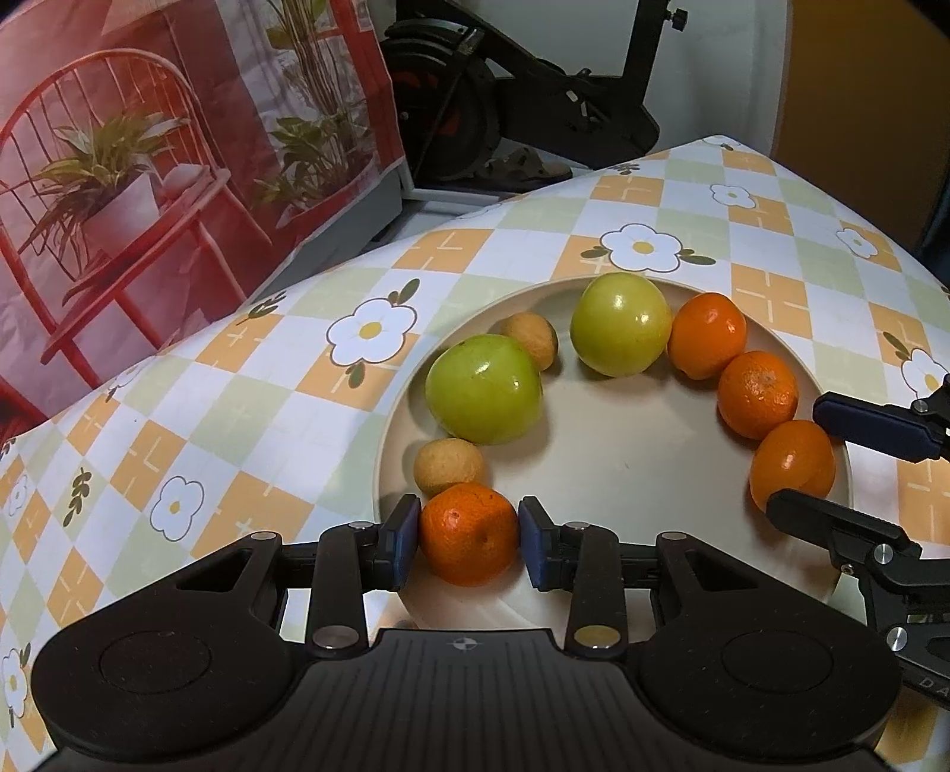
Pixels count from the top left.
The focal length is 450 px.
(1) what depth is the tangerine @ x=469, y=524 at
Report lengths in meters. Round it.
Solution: roughly 0.14m
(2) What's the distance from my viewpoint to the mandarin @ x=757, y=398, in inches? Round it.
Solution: roughly 6in
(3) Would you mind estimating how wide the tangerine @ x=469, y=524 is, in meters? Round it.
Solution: roughly 0.03m
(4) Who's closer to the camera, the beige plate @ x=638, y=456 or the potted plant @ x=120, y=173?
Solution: the beige plate
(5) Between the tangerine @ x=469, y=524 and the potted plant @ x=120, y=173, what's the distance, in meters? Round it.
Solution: roughly 0.73m
